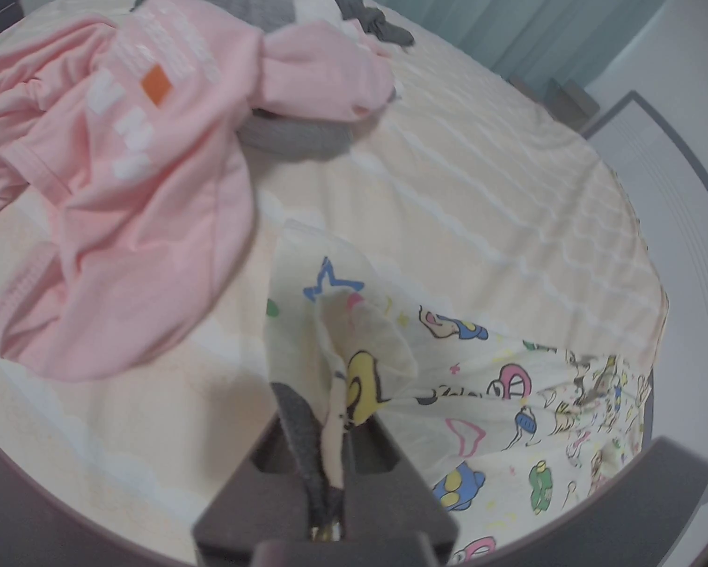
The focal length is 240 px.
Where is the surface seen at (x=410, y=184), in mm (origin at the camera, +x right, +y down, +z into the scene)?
(47, -78, 184)

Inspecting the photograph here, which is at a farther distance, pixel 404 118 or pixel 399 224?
pixel 404 118

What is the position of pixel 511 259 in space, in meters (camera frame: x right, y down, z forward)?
(0.151, -0.020, 0.212)

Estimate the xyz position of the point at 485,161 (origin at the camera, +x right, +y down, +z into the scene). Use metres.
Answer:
(0.169, -0.147, 0.263)

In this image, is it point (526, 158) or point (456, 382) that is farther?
point (526, 158)

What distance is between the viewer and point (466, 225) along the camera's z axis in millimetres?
197

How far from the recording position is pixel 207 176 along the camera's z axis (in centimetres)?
8.6

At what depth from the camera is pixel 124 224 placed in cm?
7.5

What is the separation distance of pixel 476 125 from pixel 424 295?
1.036 ft

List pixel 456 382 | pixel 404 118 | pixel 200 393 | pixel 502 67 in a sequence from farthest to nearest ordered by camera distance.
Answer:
pixel 502 67, pixel 404 118, pixel 456 382, pixel 200 393

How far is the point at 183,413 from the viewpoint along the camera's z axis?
85mm

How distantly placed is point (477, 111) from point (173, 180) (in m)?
0.47

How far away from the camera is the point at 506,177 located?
27.3 cm

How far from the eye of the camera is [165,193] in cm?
7.6

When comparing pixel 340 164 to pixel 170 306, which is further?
pixel 340 164

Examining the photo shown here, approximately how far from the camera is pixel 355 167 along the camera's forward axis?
0.537 feet

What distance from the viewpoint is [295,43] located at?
8.7 cm

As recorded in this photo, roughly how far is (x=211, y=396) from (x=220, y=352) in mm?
21

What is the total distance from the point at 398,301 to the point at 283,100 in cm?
12.2

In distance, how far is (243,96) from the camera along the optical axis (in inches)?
2.88

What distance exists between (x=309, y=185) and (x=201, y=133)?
0.08m

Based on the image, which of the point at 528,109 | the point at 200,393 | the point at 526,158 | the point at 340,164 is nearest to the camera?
the point at 200,393

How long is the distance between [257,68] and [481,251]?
20.3 cm
